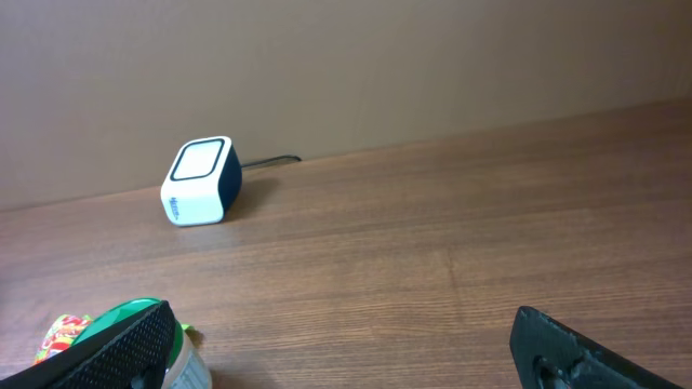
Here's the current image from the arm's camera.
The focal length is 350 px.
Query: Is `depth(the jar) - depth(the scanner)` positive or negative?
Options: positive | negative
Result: negative
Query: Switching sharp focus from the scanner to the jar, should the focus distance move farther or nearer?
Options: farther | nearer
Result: nearer
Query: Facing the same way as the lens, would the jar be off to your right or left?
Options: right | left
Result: left
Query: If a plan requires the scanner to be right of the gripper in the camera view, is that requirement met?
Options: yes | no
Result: no
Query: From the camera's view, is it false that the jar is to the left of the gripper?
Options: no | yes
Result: no
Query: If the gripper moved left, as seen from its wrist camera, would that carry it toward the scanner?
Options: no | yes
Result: yes
